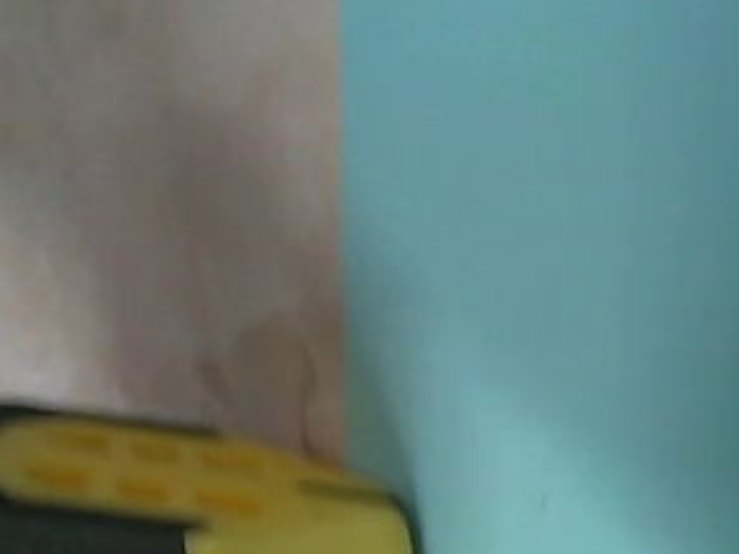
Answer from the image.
How far back from the lens is the spot at pixel (72, 140)? Answer in a sentence. I'd estimate 22.1 cm.
From this vantage point, how far off is the spot at pixel (601, 266)? Tell me briefly. About 11.8 cm.
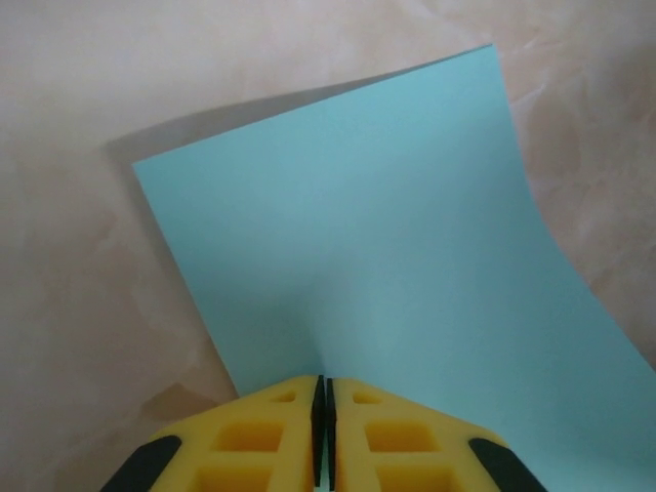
How far back from the lens is the spot at pixel (255, 101)? Answer in a sentence. I'd estimate 8.3 cm.
From this vantage point, how far off is the spot at pixel (62, 197)? Tell me briefly. About 7.2 cm.
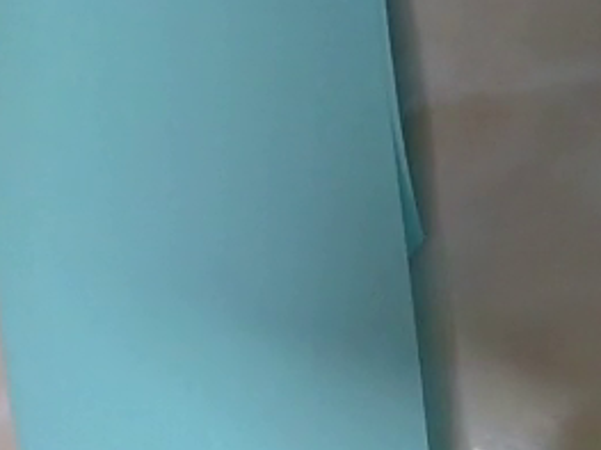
How far back from the lens is the spot at pixel (151, 373)? Answer in a sentence. I'd estimate 14.2 cm.
From this vantage point, how far off is the spot at pixel (275, 94)? Tell me briefly. About 11.6 cm.
